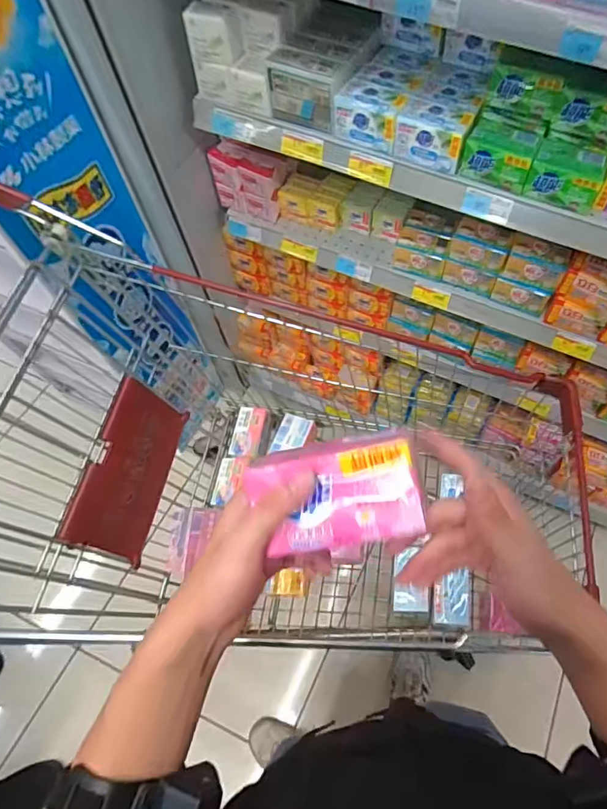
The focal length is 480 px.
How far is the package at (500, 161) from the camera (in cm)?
74.8
